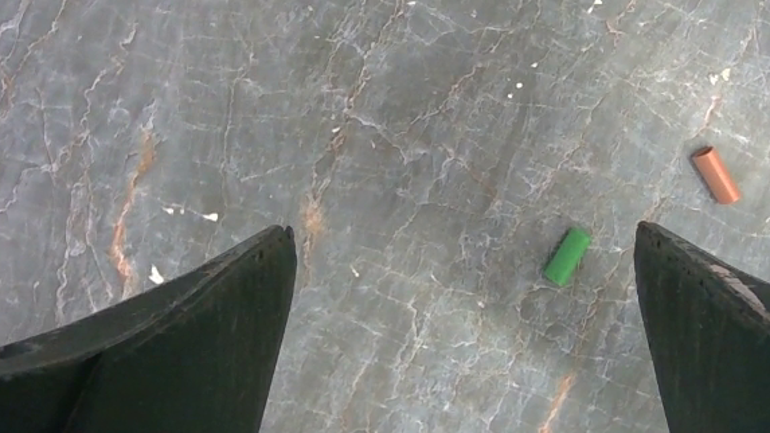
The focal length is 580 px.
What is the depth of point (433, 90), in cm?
31.4
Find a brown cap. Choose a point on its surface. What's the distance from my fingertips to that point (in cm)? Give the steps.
Where the fingertips would meet: pixel (462, 236), depth ≈ 14.9 cm
Brown cap: pixel (708, 162), depth ≈ 30.4 cm
Forward = object depth − fingertip depth = 30.4 − 14.9 = 15.5 cm
Right of the fingertips ≈ 12.7 cm
Down from the fingertips ≈ -1.9 cm
Distance = √(forward² + right² + down²) = √(15.5² + 12.7² + (-1.9)²) = 20.1 cm
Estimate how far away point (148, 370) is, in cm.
8.1
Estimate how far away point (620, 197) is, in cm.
31.6
